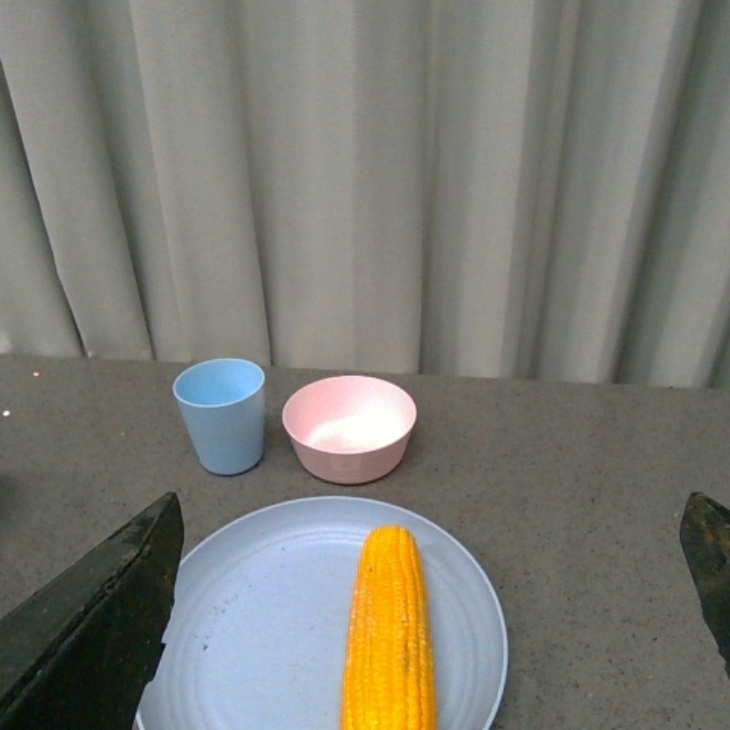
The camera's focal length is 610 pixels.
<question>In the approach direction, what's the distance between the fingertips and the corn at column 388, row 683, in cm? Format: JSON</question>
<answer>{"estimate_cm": 11.6}</answer>
